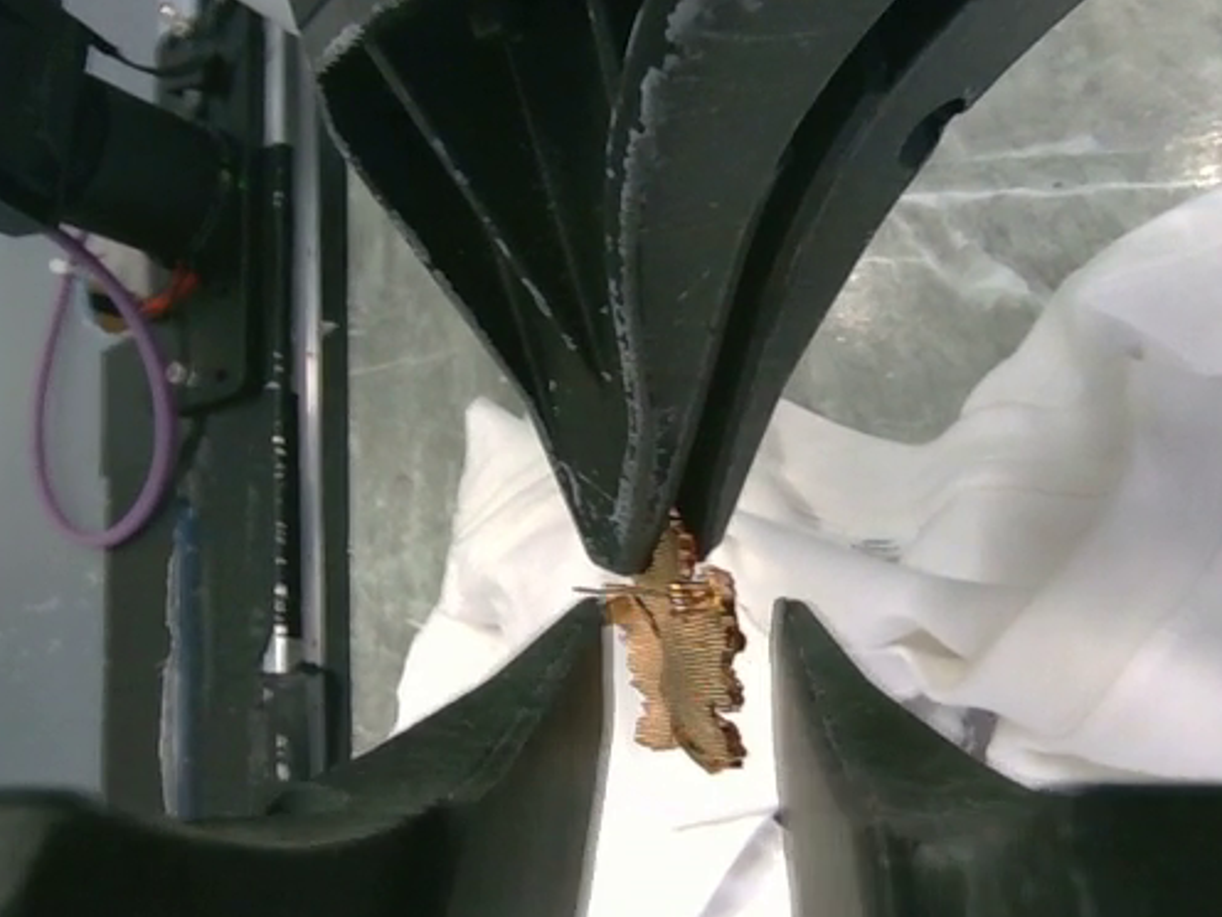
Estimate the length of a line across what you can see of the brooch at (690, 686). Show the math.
Physical span ≈ 3.6 cm
Edge pixels: (653, 554), (715, 772)
Span in pixels = √((715 − 653)² + (772 − 554)²) = 227 px
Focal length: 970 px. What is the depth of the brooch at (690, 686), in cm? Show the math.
Distance = focal length × physical span / span in pixels = 970 × 3.6 / 227 = 15.4 cm
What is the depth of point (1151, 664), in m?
0.18
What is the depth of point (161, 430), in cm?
42.8
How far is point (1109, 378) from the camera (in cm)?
22.2
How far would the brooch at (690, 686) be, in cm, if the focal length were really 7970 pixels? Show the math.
Distance = focal length × physical span / span in pixels = 7970 × 3.6 / 227 = 126.4 cm
